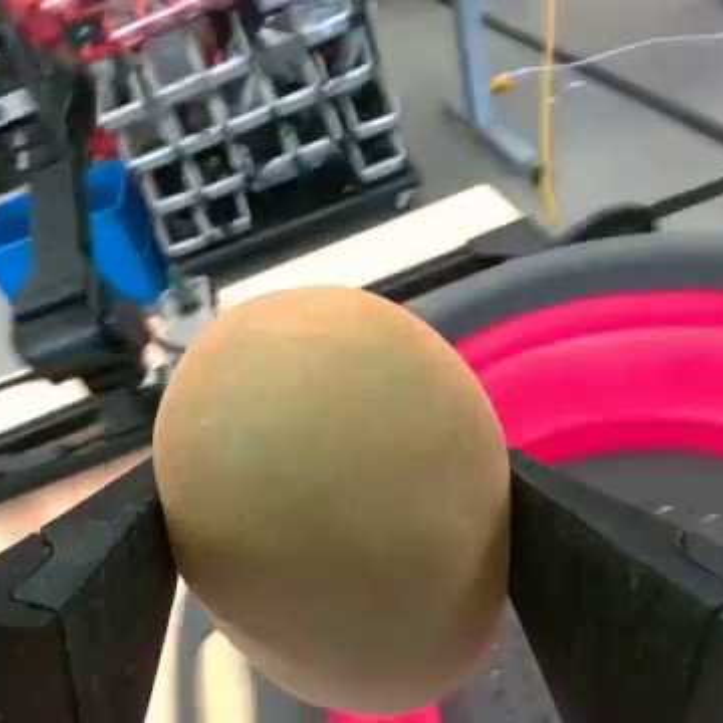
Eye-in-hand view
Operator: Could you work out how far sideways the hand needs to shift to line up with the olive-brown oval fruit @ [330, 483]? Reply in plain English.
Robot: 0.3 centimeters left.
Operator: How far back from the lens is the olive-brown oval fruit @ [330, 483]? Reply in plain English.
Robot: 7.4 centimeters, roughly.
